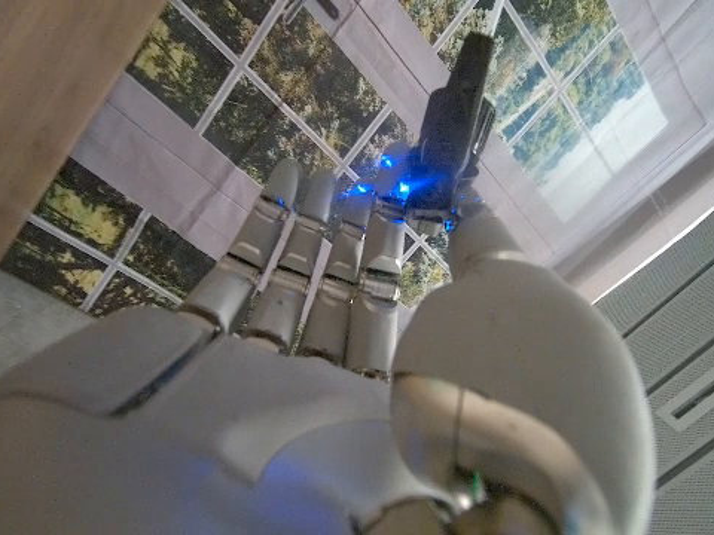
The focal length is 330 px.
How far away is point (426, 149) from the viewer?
0.128 m

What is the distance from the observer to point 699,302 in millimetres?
1065

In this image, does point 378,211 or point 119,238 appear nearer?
point 378,211

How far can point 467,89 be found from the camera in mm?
124

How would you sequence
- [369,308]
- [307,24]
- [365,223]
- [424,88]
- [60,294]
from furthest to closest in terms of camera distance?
[60,294]
[424,88]
[307,24]
[365,223]
[369,308]

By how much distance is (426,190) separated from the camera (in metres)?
0.128

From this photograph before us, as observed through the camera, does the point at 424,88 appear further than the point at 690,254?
No

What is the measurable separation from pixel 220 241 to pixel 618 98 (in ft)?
2.368

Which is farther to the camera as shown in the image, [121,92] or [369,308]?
[121,92]

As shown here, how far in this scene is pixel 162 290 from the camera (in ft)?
2.036

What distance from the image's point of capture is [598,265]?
65.8 centimetres

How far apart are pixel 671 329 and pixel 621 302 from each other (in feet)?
0.602

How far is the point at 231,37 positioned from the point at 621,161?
683mm

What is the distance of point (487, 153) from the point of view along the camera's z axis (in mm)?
580

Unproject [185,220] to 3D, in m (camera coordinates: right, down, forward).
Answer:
(-0.286, -0.071, 0.574)

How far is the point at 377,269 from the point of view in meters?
0.131

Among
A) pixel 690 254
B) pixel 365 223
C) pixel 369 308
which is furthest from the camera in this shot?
pixel 690 254

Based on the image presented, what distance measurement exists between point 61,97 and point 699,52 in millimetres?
932

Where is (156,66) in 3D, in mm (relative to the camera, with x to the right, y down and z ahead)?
(-279, -260, 489)

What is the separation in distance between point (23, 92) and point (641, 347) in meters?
1.603

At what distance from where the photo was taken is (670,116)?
0.575m

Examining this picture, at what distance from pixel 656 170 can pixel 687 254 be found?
0.704 m

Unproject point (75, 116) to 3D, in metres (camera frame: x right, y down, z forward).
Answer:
(-0.360, -0.178, 0.450)
